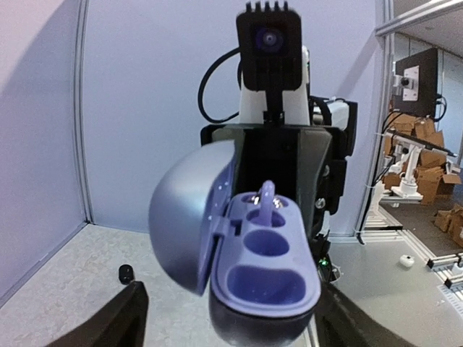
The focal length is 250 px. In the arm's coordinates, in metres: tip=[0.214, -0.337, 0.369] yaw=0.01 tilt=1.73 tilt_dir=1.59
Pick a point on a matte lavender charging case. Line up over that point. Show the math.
Matte lavender charging case: at (239, 243)
Spot straight below the gripper: (230, 297)
Offset right in the picture ≈ -0.001 m
Offset up in the picture ≈ -0.018 m (as if seen from straight overhead; perspective puts the point's pixel above the landing spot)
Picture right, in the arm's axes = (cos(yaw), sin(yaw)) = (cos(0.01), sin(0.01)) = (1.000, 0.010)
Picture up, in the arm's axes = (-sin(yaw), cos(yaw)) = (-0.010, 1.000)
Move = offset right × picture right + offset up × picture up = -0.001 × (1.000, 0.010) + (-0.018) × (-0.010, 1.000) = (-0.001, -0.018) m
Goal = tip + move = (0.214, -0.337) + (-0.001, -0.018) = (0.213, -0.355) m
Length of the move = √((-0.001)² + (-0.018)²) = 0.018 m
Lined up to begin with (within 0.02 m)? 0.018 < 0.02, so yes
